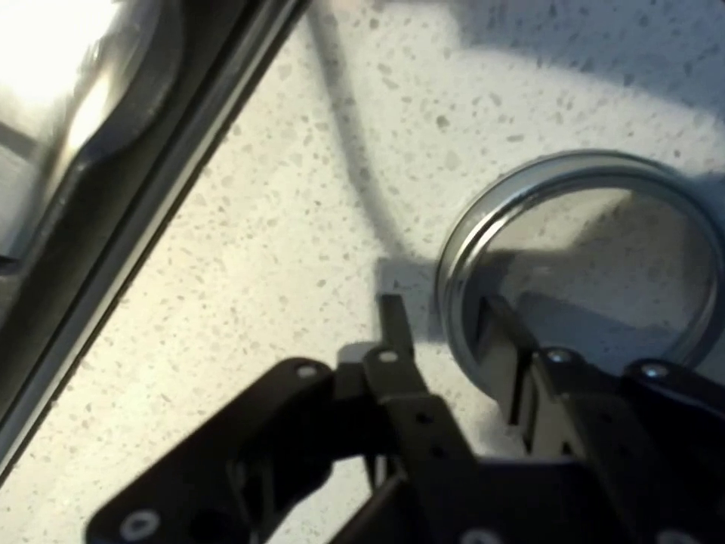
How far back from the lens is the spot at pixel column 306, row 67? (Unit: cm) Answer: 16.2 cm.
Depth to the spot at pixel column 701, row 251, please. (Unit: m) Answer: 0.181 m.
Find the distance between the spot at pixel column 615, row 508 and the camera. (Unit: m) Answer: 0.078 m.
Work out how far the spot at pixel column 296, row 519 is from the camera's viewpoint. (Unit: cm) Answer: 23.4 cm.
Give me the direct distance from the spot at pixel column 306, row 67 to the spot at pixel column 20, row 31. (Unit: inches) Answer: 4.1 in.
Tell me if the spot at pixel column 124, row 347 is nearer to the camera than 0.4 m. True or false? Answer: True.
